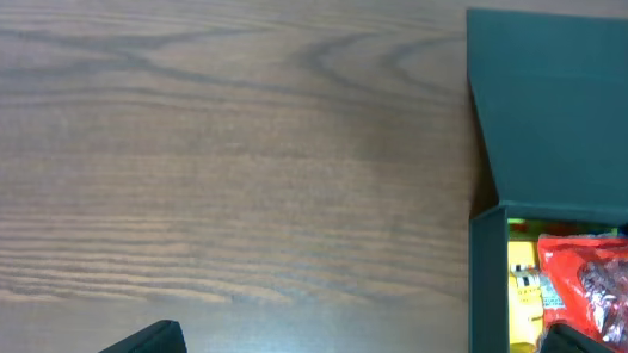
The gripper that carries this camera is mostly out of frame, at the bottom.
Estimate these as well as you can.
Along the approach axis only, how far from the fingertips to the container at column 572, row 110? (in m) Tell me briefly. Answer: About 0.32 meters along the axis.
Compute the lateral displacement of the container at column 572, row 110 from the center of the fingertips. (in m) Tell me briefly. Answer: 0.21 meters right or so.
